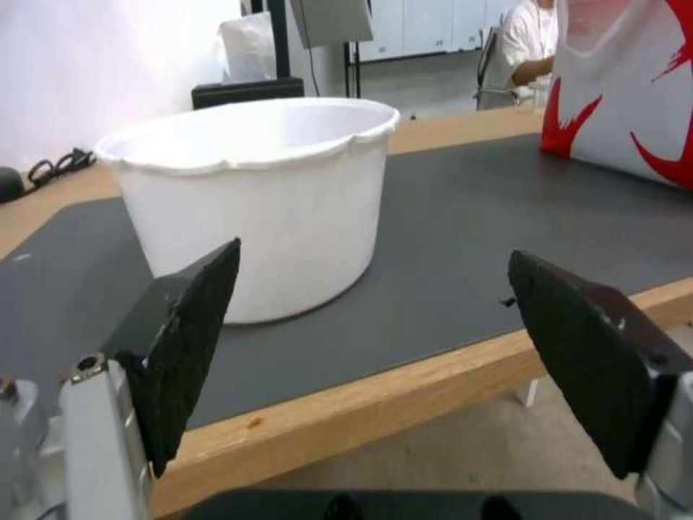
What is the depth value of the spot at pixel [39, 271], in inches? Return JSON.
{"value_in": 13}
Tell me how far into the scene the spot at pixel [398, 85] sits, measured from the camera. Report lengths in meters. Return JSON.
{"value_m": 3.05}
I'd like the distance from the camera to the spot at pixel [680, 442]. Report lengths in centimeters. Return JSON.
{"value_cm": 7}
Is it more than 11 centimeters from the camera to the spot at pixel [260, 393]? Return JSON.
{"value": true}
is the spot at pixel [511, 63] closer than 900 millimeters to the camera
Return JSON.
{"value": false}
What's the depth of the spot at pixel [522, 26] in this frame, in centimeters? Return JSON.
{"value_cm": 202}
